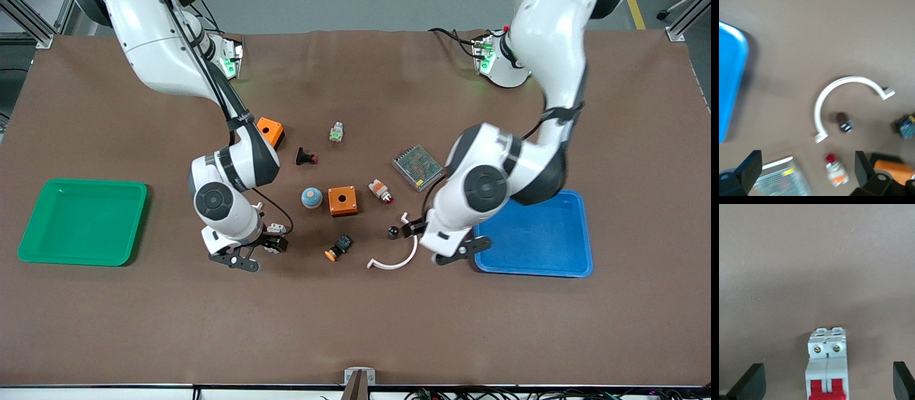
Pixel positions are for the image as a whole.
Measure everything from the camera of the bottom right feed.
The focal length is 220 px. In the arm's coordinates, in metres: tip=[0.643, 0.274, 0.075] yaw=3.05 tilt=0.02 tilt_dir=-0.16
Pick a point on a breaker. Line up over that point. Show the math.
Breaker: pixel (826, 379)
Where the gripper would land: (832, 346)
Offset right in the image: about -0.004 m
Offset up in the image: about -0.020 m
Image right, in the arm's axes = (cos(yaw), sin(yaw)) = (cos(3.05), sin(3.05)) = (-0.996, 0.091)
Image up, in the arm's axes = (-sin(yaw), cos(yaw)) = (-0.091, -0.996)
Move = offset right * image right + offset up * image up = -0.004 * (-0.996, 0.091) + (-0.020) * (-0.091, -0.996) = (0.006, 0.020) m
Goal = tip + move = (0.643, 0.274) + (0.006, 0.020) = (0.649, 0.294) m
Distance to move = sqrt(0.006^2 + 0.020^2) = 0.021 m
Lined up before the move (within 0.02 m)? 0.021 >= 0.02, so no
